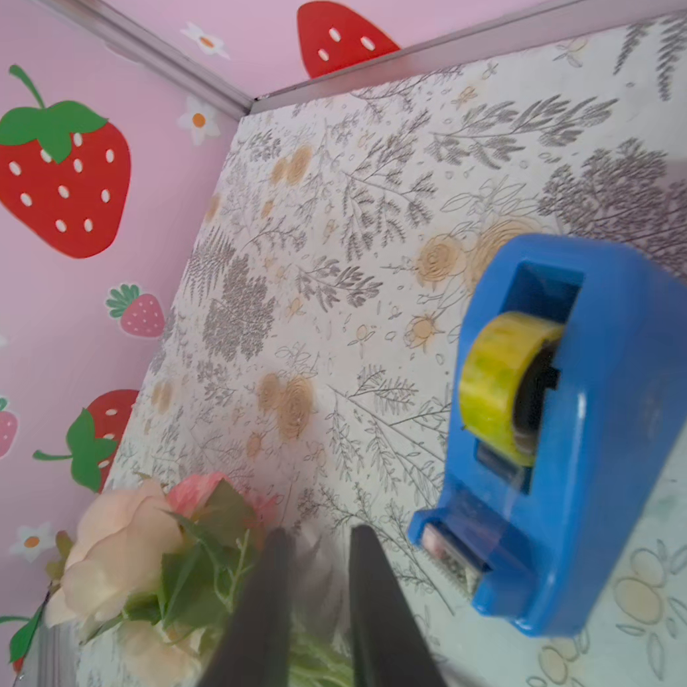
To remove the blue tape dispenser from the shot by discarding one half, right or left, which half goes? right
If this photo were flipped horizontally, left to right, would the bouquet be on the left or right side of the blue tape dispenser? right
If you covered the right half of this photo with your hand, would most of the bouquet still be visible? yes
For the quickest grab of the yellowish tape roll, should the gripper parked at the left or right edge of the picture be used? right
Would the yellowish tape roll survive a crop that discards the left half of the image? yes
